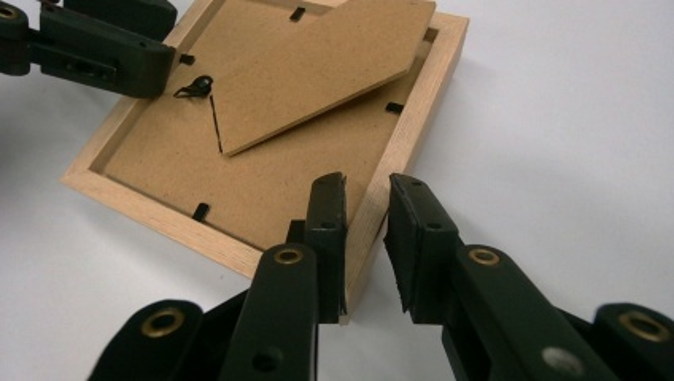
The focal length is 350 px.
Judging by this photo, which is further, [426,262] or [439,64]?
[439,64]

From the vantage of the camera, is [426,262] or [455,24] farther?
[455,24]

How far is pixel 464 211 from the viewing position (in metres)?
0.134

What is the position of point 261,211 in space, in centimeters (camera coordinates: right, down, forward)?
(-2.3, 0.6, 10.6)

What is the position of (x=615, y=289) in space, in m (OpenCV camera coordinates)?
(0.097, 0.034, 0.118)

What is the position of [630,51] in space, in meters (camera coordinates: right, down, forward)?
(0.132, -0.063, 0.153)

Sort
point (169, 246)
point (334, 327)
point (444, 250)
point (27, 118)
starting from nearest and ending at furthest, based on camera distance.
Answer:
point (444, 250) < point (334, 327) < point (169, 246) < point (27, 118)

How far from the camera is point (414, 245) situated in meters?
0.072

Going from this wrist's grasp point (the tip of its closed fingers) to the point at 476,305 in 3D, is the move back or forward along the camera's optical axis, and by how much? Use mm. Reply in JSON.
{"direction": "back", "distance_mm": 54}

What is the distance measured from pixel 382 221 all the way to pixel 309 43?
6.7cm

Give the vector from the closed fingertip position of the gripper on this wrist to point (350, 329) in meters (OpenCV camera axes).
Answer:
(-0.004, 0.041, 0.011)

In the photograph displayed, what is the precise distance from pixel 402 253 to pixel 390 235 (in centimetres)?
1.2

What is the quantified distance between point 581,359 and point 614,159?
0.412ft

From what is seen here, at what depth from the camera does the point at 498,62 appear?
0.159m

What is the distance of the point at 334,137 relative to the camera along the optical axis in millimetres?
113

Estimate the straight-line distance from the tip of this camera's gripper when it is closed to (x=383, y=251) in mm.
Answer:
26

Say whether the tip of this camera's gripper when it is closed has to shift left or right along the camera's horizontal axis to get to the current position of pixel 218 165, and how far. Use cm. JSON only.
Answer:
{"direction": "left", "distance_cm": 4.9}

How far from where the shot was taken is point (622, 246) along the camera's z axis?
12.3 cm

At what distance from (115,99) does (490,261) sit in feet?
0.638

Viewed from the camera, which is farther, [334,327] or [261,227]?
[334,327]

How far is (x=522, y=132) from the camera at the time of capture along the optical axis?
14.4cm

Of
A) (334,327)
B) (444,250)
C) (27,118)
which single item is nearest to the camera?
(444,250)

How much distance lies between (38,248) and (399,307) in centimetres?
15.8

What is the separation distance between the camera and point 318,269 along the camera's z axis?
75 millimetres

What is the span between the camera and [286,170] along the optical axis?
111 mm

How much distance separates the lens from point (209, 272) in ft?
0.457
